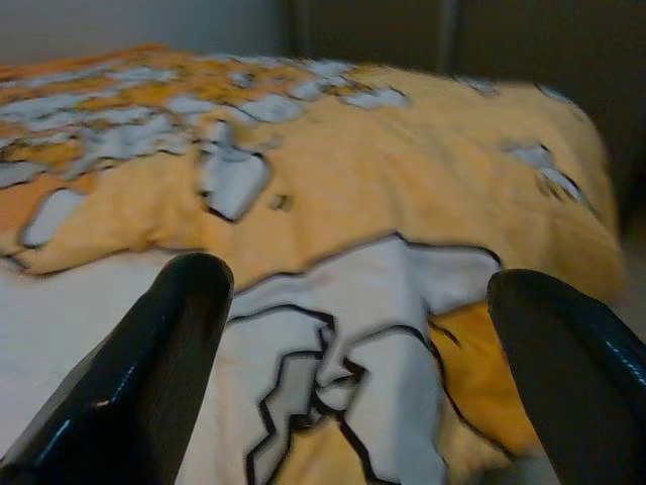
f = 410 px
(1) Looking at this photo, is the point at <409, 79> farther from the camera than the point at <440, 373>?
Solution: Yes
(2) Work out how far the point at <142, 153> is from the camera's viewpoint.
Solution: It's 552 mm away.
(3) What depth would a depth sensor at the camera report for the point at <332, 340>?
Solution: Close to 280 mm.
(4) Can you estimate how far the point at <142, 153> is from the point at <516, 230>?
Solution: Around 472 mm.
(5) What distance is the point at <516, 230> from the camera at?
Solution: Estimated at 389 mm.
